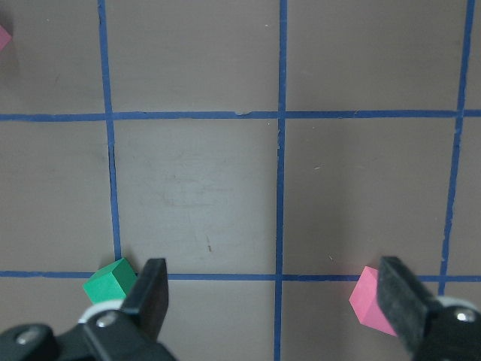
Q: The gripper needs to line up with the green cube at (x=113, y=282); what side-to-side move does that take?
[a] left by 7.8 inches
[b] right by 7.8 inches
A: [a] left by 7.8 inches
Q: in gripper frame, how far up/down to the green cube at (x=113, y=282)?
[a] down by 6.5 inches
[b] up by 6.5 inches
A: [a] down by 6.5 inches
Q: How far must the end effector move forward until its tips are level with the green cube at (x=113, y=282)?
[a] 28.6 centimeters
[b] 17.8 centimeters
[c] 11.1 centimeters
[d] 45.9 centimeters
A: [a] 28.6 centimeters
